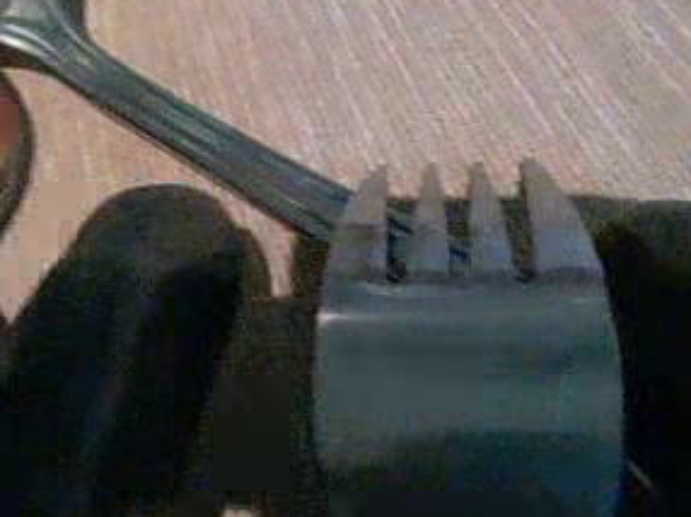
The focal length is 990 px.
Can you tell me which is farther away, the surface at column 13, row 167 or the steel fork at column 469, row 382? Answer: the surface at column 13, row 167
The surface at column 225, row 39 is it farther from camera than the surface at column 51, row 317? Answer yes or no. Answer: yes
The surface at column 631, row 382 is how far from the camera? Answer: 9.9 centimeters
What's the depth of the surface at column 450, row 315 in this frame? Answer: 9.2 centimeters
